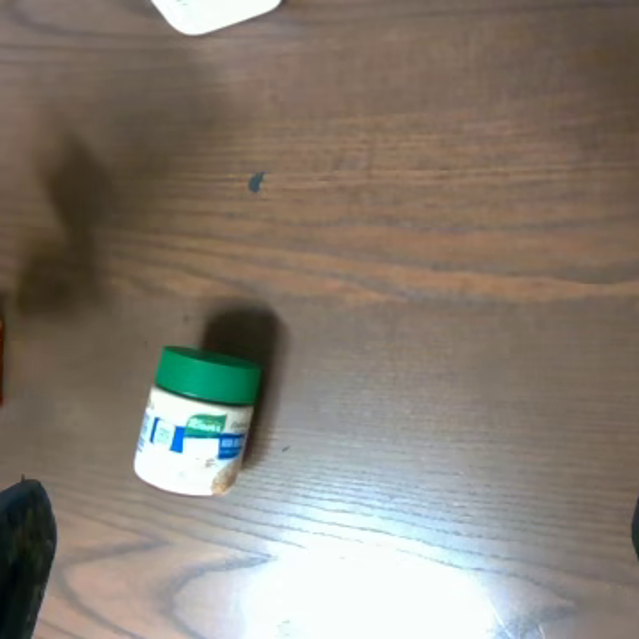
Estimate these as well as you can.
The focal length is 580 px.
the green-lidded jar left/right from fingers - left 7.8 cm
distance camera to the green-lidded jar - 35.0 cm
